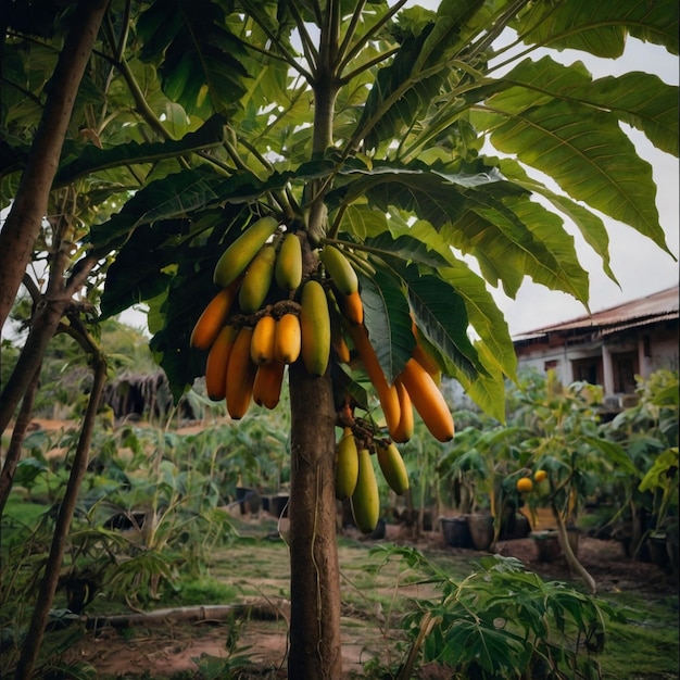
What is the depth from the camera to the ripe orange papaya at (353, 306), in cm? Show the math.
Edges: (353, 292), (359, 325)
Physical size across the view: about 7.8 cm
Size in the image = sqrt((359 - 353)^2 + (325 - 292)^2) = 34 px
Focal length: about 560 px
Distance = focal length * physical size / size in the image = 560 * 7.8 / 34 = 128.5 cm
